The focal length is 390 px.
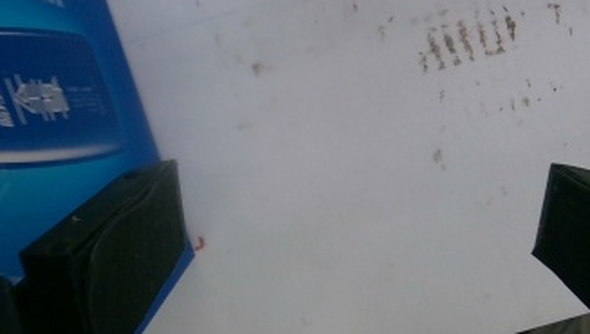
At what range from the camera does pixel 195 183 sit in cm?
29.1

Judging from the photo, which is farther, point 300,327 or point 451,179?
point 300,327

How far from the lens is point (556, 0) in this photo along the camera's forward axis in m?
0.26

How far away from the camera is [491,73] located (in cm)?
26.9

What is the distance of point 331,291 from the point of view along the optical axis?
30.8 cm

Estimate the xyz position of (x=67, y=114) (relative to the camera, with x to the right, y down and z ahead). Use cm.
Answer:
(-10.7, -2.5, 19.1)

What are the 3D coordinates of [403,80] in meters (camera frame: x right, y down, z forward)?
(0.077, -0.061, 0.272)

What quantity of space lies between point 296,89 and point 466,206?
155 millimetres

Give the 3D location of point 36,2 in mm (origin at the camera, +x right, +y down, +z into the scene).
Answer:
(-121, -77, 188)

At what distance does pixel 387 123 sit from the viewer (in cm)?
27.9

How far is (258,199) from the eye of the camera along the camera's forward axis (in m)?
0.29

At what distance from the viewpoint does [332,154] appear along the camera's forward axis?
284 millimetres

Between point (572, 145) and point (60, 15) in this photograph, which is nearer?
point (60, 15)

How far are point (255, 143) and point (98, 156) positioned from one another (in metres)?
0.11

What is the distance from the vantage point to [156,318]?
316mm

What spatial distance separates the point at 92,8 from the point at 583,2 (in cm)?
32.7

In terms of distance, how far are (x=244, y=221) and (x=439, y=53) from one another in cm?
18.6

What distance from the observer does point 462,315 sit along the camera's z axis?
0.31m

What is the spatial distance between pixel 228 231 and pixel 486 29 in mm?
237

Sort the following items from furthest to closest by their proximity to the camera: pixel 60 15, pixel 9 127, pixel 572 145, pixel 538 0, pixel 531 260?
pixel 531 260
pixel 572 145
pixel 538 0
pixel 60 15
pixel 9 127

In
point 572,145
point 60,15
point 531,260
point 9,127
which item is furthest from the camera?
point 531,260

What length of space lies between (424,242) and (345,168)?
8.6cm

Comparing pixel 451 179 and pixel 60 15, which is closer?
pixel 60 15
